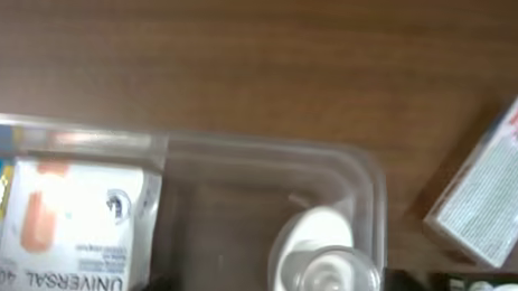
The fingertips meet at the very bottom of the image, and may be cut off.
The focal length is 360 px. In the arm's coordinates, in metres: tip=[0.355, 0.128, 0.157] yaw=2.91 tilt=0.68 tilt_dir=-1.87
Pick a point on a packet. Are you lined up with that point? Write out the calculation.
Packet: at (81, 212)
Spot straight below the gripper: (279, 258)
Error right in the image ~ -0.117 m
Error up in the image ~ 0.027 m
Image right, in the arm's axes = (cos(yaw), sin(yaw)) = (cos(2.91), sin(2.91)) = (-0.973, 0.230)
Image up, in the arm's axes = (-sin(yaw), cos(yaw)) = (-0.230, -0.973)
Move = error right * image right + error up * image up = -0.117 * (-0.973, 0.230) + 0.027 * (-0.230, -0.973) = (0.108, -0.053) m
Target = tip + move = (0.355, 0.128) + (0.108, -0.053) = (0.463, 0.075) m
Length of the move = sqrt(0.108**2 + (-0.053)**2) = 0.120 m
Lined up (within 0.02 m)? 0.120 >= 0.02, so no
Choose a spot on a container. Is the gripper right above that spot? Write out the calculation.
Container: at (243, 181)
Spot straight below the gripper: (279, 258)
Error right in the image ~ -0.027 m
Error up in the image ~ 0.055 m
Image right, in the arm's axes = (cos(yaw), sin(yaw)) = (cos(2.91), sin(2.91)) = (-0.973, 0.230)
Image up, in the arm's axes = (-sin(yaw), cos(yaw)) = (-0.230, -0.973)
Move = error right * image right + error up * image up = -0.027 * (-0.973, 0.230) + 0.055 * (-0.230, -0.973) = (0.014, -0.060) m
Target = tip + move = (0.355, 0.128) + (0.014, -0.060) = (0.369, 0.068) m
Length of the move = sqrt(0.014**2 + (-0.060)**2) = 0.062 m
Lined up (within 0.02 m)? 0.062 >= 0.02, so no
